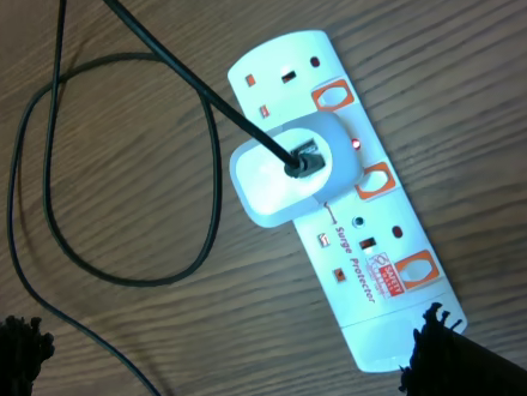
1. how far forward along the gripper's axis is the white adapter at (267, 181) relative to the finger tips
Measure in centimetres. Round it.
12 centimetres
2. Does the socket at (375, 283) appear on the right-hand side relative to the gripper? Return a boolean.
true
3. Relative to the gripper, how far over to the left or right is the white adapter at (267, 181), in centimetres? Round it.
right by 2 centimetres
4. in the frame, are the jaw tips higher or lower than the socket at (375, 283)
lower
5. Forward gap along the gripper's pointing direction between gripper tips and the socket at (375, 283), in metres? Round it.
0.11 metres
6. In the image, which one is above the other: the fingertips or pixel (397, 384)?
the fingertips
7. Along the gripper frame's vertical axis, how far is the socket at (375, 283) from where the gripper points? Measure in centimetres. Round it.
down by 6 centimetres
